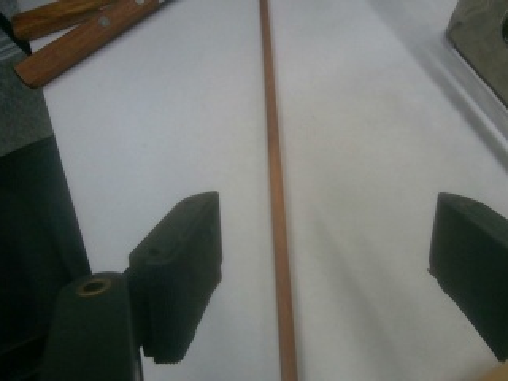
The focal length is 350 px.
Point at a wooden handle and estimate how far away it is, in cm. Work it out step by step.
Location: (53, 59)
Edges: (80, 26), (96, 49)
Span in the image = √((96 − 80)² + (49 − 26)²) = 28 px
Physical span ≈ 1.7 cm
Distance = focal length × physical span ÷ span in the image = 350 × 1.7 ÷ 28 = 21.2 cm
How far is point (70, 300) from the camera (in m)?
0.06
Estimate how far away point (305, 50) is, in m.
0.21
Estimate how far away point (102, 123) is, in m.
0.21
